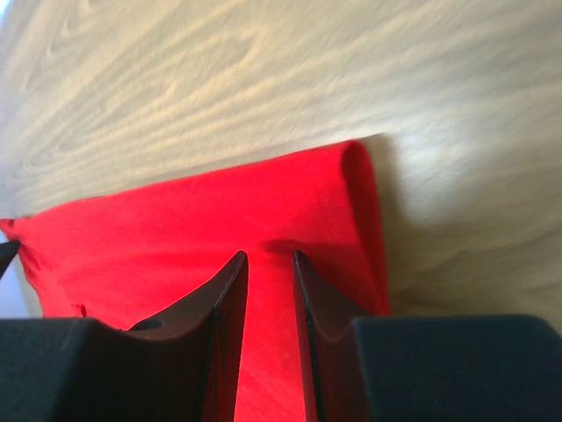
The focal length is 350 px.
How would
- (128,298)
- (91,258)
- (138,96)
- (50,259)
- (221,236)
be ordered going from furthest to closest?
(50,259) > (91,258) > (128,298) > (138,96) > (221,236)

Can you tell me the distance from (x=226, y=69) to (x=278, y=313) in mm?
116

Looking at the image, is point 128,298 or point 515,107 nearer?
point 515,107

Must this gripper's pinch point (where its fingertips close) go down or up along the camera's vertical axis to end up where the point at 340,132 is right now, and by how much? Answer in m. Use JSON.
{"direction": "up", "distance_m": 0.049}

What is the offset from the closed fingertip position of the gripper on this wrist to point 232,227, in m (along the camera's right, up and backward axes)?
(-0.019, 0.012, -0.023)

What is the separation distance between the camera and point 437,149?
104 millimetres

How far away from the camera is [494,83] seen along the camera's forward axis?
91mm

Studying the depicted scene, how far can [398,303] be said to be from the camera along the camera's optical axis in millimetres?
126

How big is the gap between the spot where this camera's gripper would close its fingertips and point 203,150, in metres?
0.071

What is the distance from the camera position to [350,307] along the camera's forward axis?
0.085 m

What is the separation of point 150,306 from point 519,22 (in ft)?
0.878

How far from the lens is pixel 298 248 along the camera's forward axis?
0.478ft

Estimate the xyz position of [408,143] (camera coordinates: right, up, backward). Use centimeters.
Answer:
(4.0, 2.2, -11.0)

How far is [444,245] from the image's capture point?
110 millimetres

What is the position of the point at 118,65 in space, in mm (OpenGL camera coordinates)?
(-106, 94, -219)

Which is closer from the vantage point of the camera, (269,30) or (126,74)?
(269,30)

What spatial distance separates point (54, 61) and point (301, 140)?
270mm

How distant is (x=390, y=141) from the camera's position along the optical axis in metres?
0.113

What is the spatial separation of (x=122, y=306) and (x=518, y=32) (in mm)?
322

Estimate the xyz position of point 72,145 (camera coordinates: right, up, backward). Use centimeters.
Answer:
(-18.8, 6.0, -30.4)

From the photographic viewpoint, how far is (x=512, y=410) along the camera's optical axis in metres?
0.028

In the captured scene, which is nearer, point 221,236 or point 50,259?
point 221,236

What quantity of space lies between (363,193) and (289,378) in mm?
107

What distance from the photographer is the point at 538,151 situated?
3.46 inches

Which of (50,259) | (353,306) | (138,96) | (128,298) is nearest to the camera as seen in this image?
(353,306)

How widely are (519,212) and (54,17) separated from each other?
1.099 ft

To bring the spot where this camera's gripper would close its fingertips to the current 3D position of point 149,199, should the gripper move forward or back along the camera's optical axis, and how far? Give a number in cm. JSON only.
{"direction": "forward", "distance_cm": 7.5}
